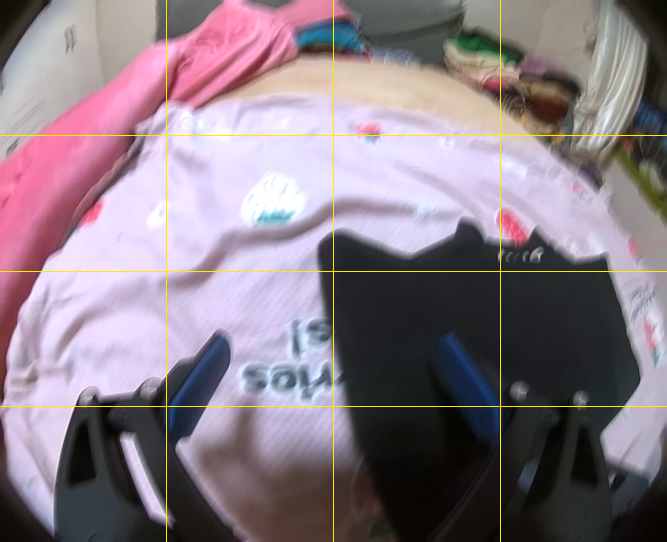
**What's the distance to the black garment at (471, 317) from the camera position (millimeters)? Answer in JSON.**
{"estimate_mm": 175}

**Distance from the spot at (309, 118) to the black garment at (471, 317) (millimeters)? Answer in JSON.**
{"estimate_mm": 377}

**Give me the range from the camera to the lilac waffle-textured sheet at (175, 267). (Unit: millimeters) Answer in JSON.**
{"estimate_mm": 164}

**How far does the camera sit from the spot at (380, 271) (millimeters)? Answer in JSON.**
{"estimate_mm": 180}

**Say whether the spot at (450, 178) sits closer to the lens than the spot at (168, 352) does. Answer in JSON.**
{"estimate": false}

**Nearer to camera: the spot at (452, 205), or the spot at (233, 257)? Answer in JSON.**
{"estimate": "spot at (233, 257)"}

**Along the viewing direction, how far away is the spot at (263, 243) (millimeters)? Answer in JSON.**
{"estimate_mm": 200}

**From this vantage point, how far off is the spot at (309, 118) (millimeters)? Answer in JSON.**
{"estimate_mm": 376}

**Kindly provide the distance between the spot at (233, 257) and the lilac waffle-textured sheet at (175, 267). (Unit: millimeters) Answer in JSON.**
{"estimate_mm": 47}

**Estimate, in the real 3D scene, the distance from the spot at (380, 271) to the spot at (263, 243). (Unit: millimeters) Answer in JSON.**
{"estimate_mm": 94}

